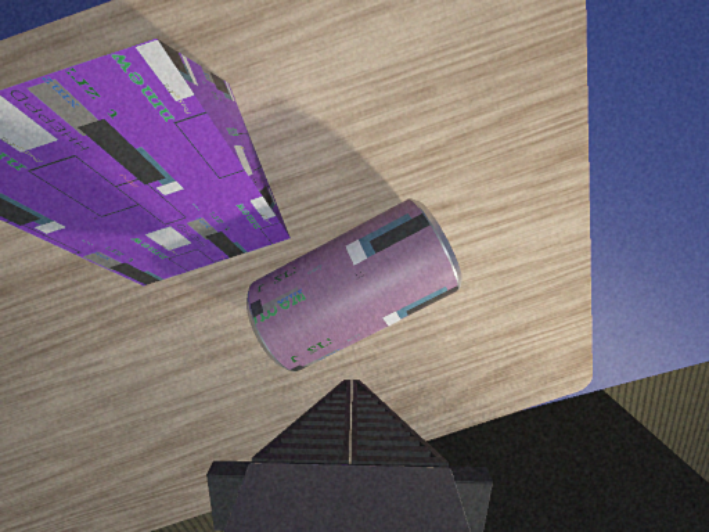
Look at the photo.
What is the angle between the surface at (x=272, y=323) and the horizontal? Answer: 29 deg
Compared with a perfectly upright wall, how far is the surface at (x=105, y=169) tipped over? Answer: 48 deg
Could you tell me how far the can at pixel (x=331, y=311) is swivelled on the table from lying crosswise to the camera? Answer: 27 deg
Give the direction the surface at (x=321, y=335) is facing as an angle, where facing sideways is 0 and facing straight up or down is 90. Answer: 83 deg
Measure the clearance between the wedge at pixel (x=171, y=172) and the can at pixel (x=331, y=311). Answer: 1.9 cm
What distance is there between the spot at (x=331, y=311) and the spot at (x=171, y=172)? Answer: 10.4 cm
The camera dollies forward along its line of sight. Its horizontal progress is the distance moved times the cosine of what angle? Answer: 67 deg
